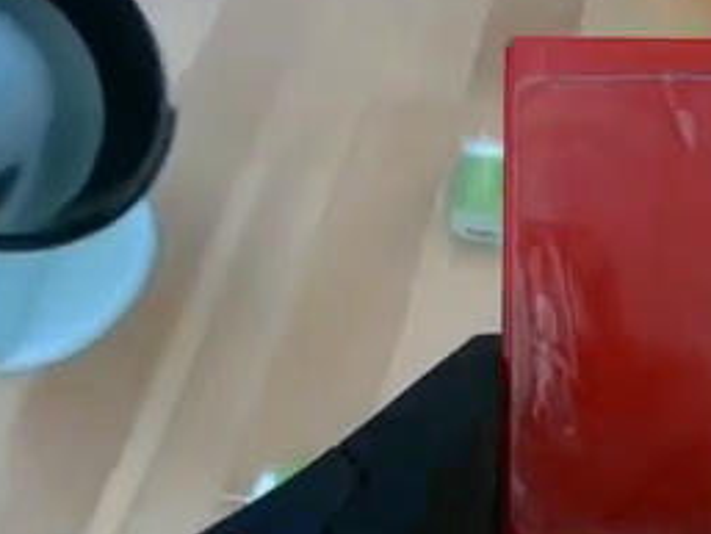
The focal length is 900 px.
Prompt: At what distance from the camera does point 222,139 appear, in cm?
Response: 44.9

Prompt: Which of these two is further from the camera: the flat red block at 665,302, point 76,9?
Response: point 76,9

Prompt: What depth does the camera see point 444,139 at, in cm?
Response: 42.8

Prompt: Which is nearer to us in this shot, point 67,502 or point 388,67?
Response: point 67,502

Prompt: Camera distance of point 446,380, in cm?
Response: 9.2

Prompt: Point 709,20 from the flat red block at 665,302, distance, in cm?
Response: 39.9

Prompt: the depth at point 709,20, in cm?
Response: 43.6

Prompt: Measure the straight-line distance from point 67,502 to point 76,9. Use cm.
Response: 18.3

